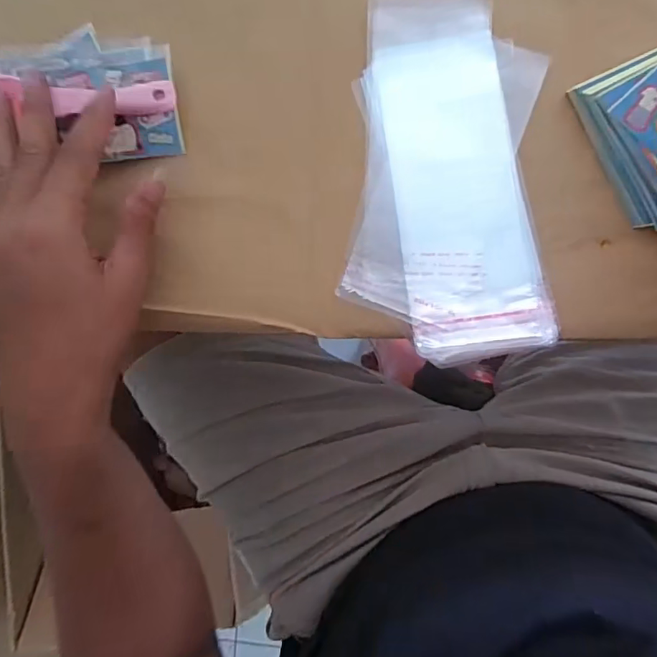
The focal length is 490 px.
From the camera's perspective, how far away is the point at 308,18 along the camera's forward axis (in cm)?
30.4

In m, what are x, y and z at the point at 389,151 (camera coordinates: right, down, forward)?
(0.038, -0.108, 0.288)

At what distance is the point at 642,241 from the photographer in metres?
0.28

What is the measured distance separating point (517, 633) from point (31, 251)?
0.34 m

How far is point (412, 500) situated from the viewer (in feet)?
1.42

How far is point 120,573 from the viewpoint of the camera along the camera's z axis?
1.008ft

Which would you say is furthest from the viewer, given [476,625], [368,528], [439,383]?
[439,383]

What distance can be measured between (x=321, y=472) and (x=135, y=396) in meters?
0.19

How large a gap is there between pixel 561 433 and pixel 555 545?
125 millimetres

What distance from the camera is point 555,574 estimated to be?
335 millimetres

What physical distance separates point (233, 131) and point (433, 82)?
0.13m

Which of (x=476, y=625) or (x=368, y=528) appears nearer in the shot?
(x=476, y=625)

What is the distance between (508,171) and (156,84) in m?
0.23

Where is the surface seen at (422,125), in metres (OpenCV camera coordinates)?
(0.057, -0.124, 0.286)

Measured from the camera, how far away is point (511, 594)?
0.33 metres

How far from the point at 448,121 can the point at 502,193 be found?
0.178 feet

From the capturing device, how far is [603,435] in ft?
1.51

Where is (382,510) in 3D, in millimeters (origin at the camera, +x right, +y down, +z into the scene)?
(48, 153, 444)

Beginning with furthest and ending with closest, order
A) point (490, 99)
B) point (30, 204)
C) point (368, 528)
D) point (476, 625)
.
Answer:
point (368, 528) > point (476, 625) > point (490, 99) > point (30, 204)

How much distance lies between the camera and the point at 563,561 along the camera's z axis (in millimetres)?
344

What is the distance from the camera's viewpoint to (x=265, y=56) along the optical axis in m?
0.31

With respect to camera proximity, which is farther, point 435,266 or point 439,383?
point 439,383

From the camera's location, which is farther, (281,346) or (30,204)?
(281,346)
